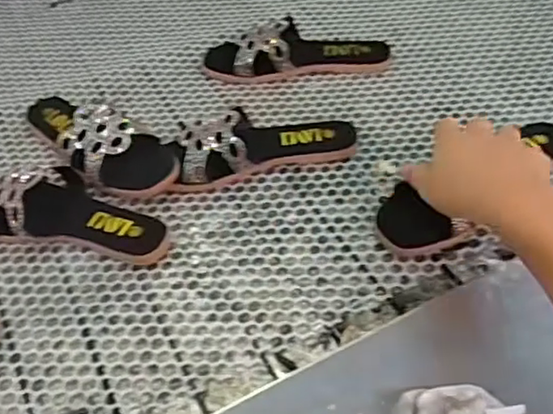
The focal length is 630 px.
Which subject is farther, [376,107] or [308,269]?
[376,107]

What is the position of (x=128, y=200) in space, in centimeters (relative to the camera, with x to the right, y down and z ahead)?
(-16.3, -0.8, 68.4)

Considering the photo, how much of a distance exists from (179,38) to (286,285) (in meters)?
0.457

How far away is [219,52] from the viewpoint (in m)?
0.810

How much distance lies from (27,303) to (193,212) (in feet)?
0.625

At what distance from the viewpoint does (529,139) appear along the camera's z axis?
2.268 feet

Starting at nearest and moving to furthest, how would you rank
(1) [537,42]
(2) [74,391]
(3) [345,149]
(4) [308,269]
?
(2) [74,391], (4) [308,269], (3) [345,149], (1) [537,42]

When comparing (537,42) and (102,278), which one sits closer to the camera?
(102,278)

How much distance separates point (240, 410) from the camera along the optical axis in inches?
18.78

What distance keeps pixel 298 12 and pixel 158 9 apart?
21.6 centimetres

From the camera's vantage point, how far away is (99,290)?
60.2 cm

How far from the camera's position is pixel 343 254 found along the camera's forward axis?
62.3cm

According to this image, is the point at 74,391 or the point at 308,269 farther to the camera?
the point at 308,269

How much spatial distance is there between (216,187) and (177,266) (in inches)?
4.42

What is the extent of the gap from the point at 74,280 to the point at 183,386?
16.5 centimetres

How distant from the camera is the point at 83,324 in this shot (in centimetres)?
57.6

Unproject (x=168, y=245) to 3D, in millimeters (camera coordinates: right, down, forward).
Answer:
(-111, 39, 637)

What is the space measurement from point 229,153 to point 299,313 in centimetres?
18.9

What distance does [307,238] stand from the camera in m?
0.636

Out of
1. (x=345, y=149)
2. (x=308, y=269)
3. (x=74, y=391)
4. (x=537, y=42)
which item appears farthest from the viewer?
(x=537, y=42)

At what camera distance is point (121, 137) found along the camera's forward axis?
2.168 feet

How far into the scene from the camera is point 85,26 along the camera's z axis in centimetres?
92.5

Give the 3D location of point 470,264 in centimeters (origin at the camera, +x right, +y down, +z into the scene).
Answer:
(18.3, 5.5, 61.2)
